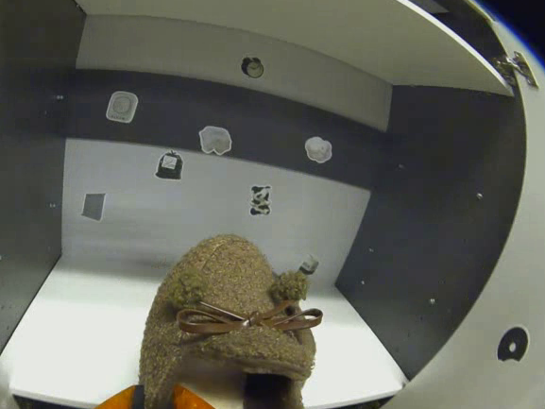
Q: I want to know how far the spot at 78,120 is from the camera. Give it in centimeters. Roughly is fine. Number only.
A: 33
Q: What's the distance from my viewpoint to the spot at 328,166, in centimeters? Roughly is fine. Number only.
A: 50
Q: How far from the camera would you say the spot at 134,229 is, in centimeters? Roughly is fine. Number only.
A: 41
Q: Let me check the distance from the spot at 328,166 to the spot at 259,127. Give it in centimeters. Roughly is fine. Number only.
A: 14
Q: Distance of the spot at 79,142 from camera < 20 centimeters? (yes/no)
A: No.
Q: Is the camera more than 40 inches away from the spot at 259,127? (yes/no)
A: No.
